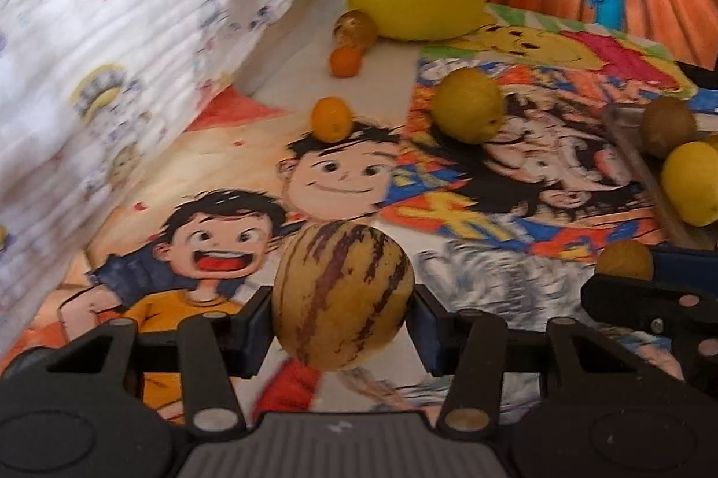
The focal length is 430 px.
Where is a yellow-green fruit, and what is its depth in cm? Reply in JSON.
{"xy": [468, 104], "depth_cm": 28.0}
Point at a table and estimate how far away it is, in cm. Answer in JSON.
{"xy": [280, 79], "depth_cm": 40.7}
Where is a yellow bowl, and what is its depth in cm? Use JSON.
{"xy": [416, 1], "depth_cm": 42.0}
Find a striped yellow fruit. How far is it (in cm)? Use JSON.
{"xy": [343, 296], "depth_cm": 12.5}
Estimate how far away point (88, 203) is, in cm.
17.4
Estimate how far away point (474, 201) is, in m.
0.26
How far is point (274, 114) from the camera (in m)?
0.35
